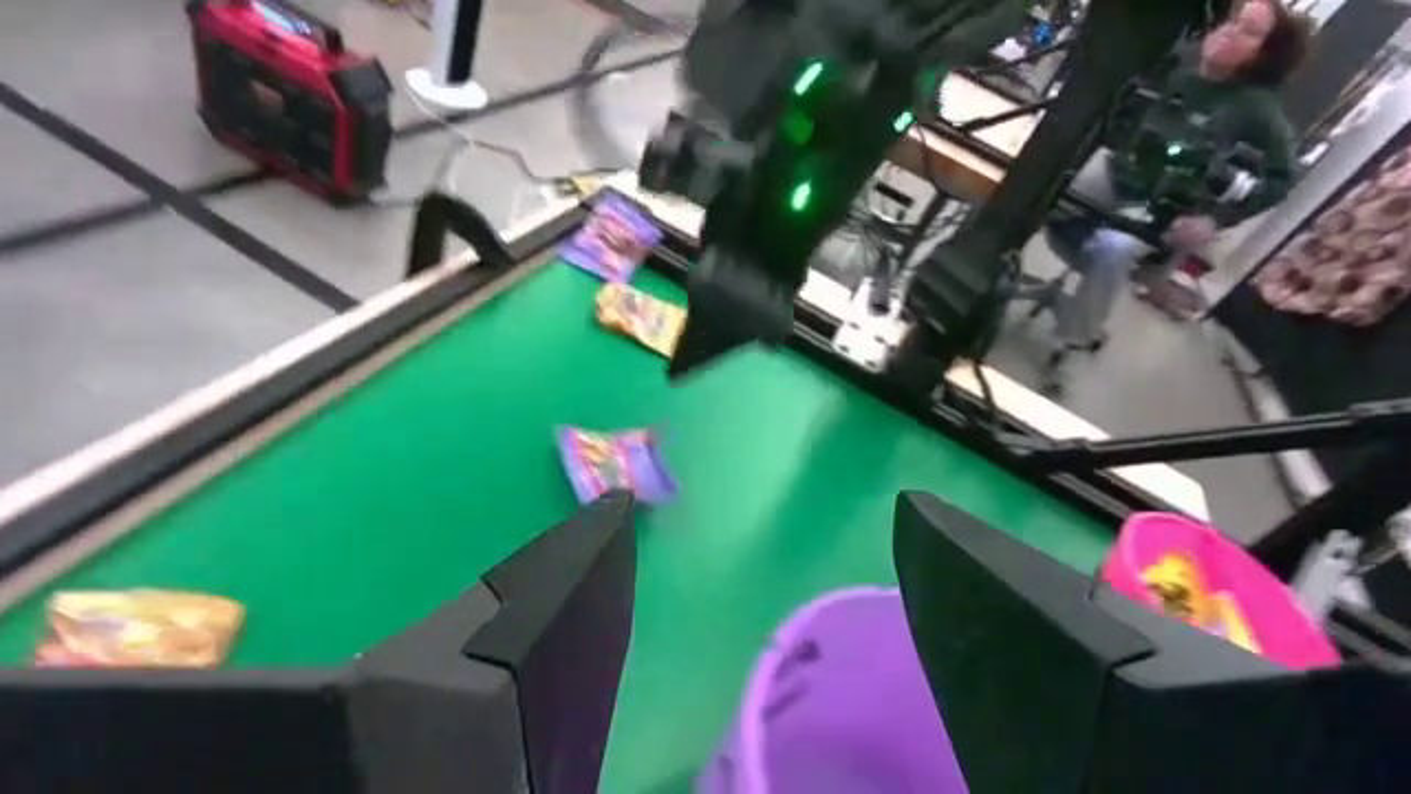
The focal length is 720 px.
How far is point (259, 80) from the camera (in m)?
1.891
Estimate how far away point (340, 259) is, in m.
1.893
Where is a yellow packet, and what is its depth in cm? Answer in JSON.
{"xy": [124, 627], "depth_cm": 31.9}
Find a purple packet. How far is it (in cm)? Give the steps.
Position in the image: (614, 241)
Edge pixels: (586, 221), (641, 263)
Size in pixels = sqrt((641 - 586)^2 + (263 - 221)^2) = 69 px
Actual size: about 6.8 cm
Distance = focal length * actual size / size in pixels = 720 * 6.8 / 69 = 71.0 cm
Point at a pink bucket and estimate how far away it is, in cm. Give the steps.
Position in the image: (1275, 629)
Edge pixels: (1119, 540), (1319, 627)
Size in pixels = sqrt((1319 - 1119)^2 + (627 - 540)^2) = 218 px
Actual size: about 14.0 cm
Distance = focal length * actual size / size in pixels = 720 * 14.0 / 218 = 46.2 cm
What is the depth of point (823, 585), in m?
0.501
